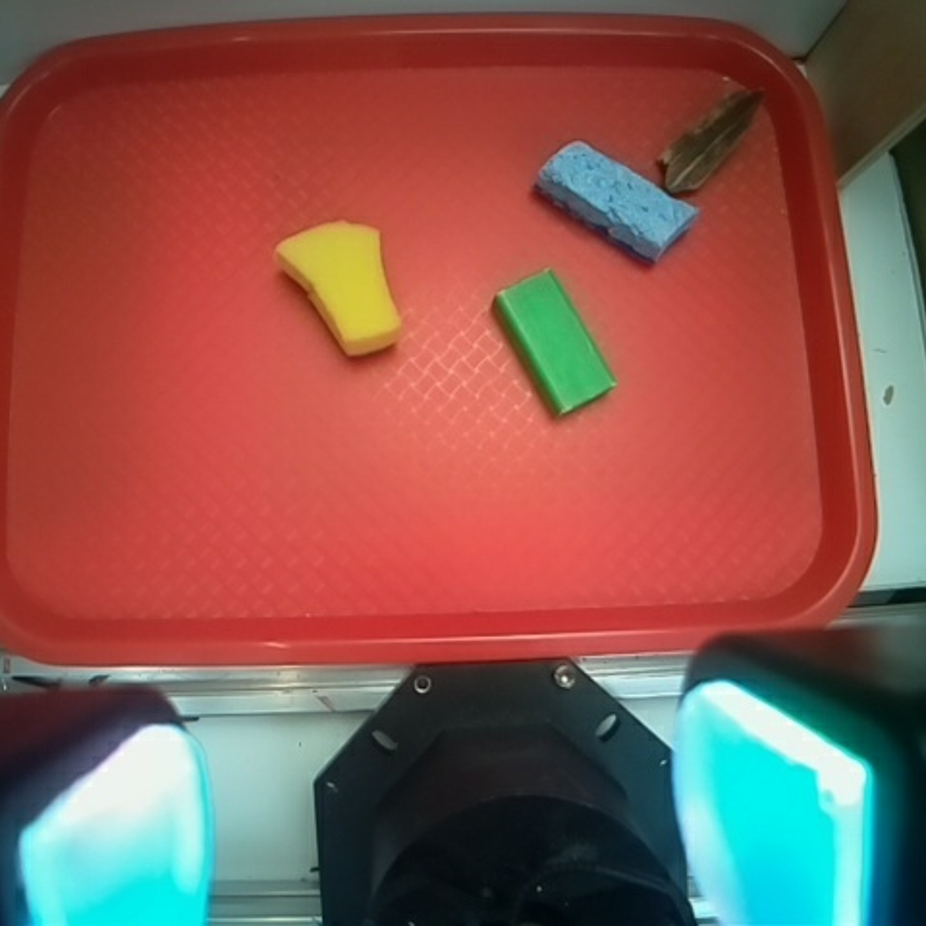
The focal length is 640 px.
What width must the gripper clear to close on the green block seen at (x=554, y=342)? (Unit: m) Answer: 0.032 m.
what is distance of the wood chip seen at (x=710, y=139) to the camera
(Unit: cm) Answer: 30.7 cm.
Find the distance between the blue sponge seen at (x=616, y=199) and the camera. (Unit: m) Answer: 0.296 m.
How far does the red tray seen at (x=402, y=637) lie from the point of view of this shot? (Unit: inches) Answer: 10.7 in.
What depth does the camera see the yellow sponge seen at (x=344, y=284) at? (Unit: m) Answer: 0.289 m.
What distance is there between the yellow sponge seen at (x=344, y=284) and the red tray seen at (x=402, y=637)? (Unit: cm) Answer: 16.0 cm.
